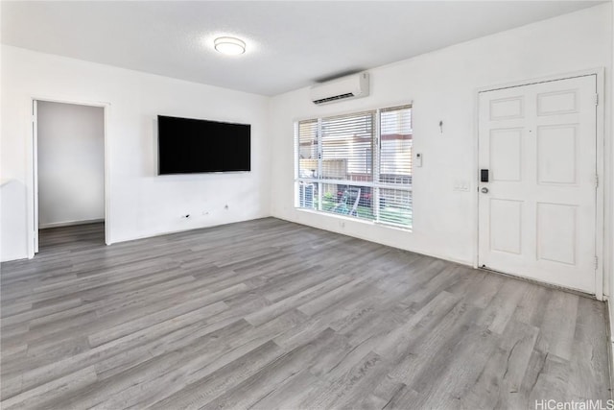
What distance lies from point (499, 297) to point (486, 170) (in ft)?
4.80

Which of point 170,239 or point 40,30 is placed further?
point 170,239

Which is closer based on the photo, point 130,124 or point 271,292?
point 271,292

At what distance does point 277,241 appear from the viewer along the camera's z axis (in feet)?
15.8

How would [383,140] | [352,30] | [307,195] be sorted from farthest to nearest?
[307,195], [383,140], [352,30]

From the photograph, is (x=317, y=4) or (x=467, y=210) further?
(x=467, y=210)

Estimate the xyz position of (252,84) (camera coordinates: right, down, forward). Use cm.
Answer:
(-101, -223, 552)

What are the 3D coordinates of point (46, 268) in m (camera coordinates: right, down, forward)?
(-3.15, 0.77, 3.59)

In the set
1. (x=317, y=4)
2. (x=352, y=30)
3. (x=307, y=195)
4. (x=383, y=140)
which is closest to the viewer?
(x=317, y=4)

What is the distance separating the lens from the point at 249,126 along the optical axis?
243 inches

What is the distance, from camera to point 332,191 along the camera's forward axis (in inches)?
220

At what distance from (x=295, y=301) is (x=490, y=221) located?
8.19ft

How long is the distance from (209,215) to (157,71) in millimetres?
2637

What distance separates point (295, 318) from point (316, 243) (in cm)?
228

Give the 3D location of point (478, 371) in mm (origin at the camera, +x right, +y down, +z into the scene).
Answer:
(1057, 1025, 1830)

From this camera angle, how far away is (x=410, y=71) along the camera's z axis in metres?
4.11

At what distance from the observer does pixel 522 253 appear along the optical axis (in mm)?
3279

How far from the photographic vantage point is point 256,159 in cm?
648

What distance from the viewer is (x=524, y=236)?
3.26m

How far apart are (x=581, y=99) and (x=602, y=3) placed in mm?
838

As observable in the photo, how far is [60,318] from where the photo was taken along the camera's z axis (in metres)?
2.45

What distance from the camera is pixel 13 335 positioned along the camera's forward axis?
7.18ft

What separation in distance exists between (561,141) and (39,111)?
26.7 feet
